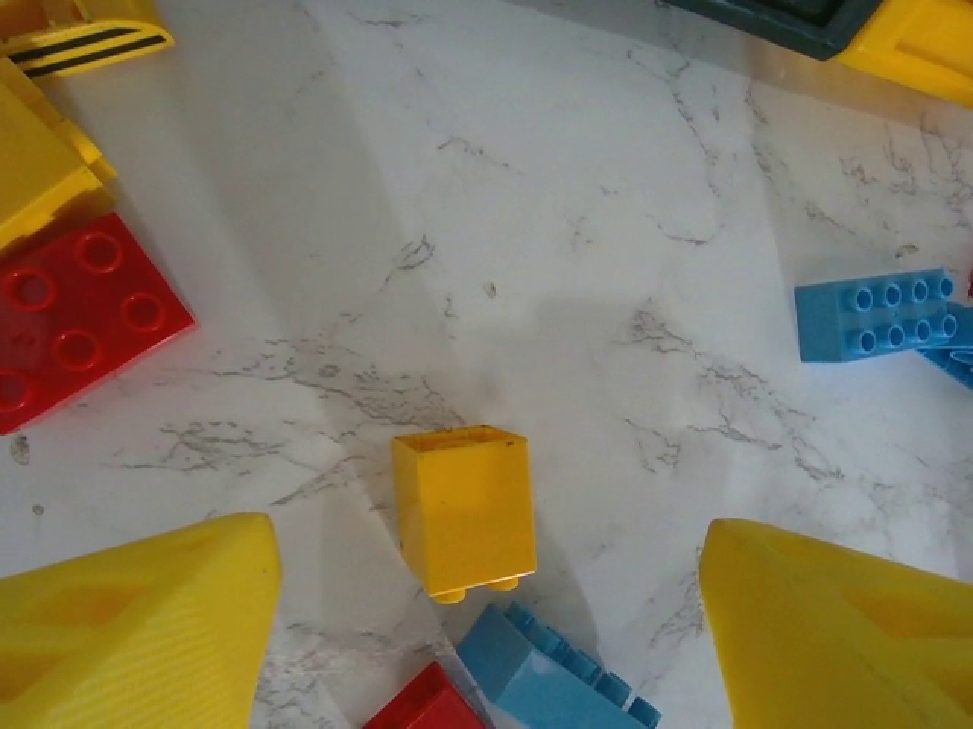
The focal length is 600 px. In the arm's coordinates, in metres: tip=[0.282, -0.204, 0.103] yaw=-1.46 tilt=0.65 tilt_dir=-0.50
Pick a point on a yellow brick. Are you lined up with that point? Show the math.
Yellow brick: pixel (464, 509)
Spot straight below the gripper: (372, 459)
Gap right in the picture: about 0.018 m
Gap up in the picture: about -0.010 m
Picture right, in the arm's axes = (cos(yaw), sin(yaw)) = (cos(-1.46), sin(-1.46)) = (0.111, -0.994)
Picture up, in the arm's axes = (-sin(yaw), cos(yaw)) = (0.994, 0.111)
Move = gap right * picture right + gap up * picture up = 0.018 * (0.111, -0.994) + (-0.010) * (0.994, 0.111) = (-0.008, -0.019) m
Target = tip + move = (0.282, -0.204) + (-0.008, -0.019) = (0.274, -0.223) m
Length of the move = sqrt((-0.008)^2 + (-0.019)^2) = 0.021 m
Lined up (within 0.02 m)? 0.021 >= 0.02, so no
